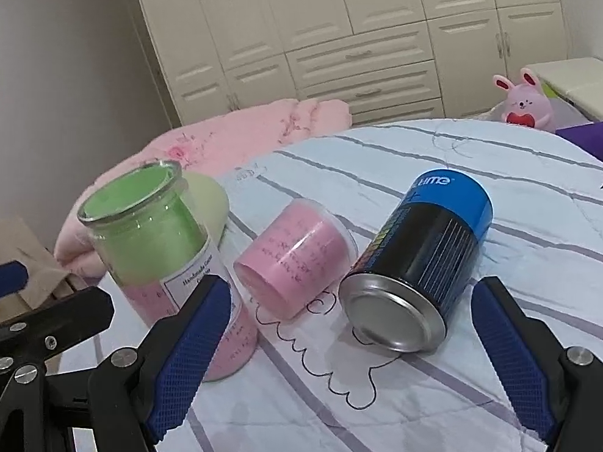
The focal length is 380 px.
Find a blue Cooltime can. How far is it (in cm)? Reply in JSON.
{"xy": [401, 290], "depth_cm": 17.8}
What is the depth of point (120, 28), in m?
2.837
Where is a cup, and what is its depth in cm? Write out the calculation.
Position in the image: (306, 251)
Opposite edges: (266, 228), (326, 288)
Size in pixels = √((326 - 266)² + (288 - 228)²) = 85 px
Actual size ≈ 5.9 cm
Depth = focal length × actual size / size in pixels = 380 × 5.9 / 85 = 26.4 cm
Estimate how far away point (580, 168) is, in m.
0.315
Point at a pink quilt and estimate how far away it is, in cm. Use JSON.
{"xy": [211, 147], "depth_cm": 128.9}
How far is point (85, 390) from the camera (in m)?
0.061
